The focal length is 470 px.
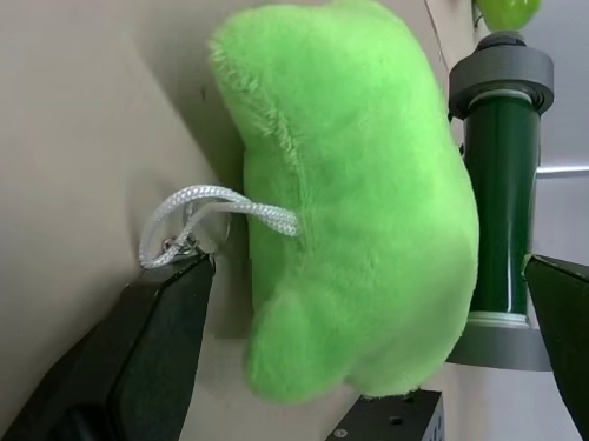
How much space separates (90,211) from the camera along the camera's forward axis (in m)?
0.084

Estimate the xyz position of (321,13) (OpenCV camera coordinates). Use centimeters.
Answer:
(0.5, -4.2, 9.6)

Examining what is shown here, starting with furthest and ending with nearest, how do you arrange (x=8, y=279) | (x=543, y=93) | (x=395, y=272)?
(x=543, y=93), (x=395, y=272), (x=8, y=279)

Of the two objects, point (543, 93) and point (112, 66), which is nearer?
point (112, 66)

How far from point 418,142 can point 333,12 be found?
0.032 meters

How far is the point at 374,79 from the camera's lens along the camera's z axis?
95mm

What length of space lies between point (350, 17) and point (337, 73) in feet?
0.046

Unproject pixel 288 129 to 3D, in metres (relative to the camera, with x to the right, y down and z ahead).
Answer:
(-0.001, -0.018, 0.093)

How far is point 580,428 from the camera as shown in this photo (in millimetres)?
77

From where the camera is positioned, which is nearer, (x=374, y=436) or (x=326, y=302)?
(x=326, y=302)

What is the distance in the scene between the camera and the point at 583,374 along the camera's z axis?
0.251 ft

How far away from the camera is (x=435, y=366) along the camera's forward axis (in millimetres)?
110

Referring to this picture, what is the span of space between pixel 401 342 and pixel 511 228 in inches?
3.26

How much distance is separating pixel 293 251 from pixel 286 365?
0.079ft

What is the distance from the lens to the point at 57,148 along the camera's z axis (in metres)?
0.079

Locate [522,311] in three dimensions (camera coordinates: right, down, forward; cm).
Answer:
(7.7, 3.0, 15.0)

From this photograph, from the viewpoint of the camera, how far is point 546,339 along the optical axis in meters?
0.092

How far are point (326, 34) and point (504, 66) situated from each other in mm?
103

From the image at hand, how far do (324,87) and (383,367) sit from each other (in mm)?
62

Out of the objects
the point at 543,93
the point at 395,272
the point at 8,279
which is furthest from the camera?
the point at 543,93

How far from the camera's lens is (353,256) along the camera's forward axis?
0.096 m

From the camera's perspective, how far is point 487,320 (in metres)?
0.148
